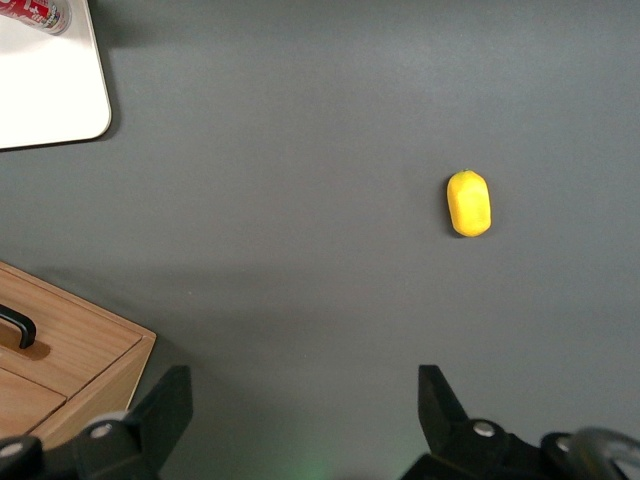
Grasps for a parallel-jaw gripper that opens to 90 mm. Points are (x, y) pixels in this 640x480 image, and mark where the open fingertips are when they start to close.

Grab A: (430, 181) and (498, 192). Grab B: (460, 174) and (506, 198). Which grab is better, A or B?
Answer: A

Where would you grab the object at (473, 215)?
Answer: [[463, 167], [466, 237]]

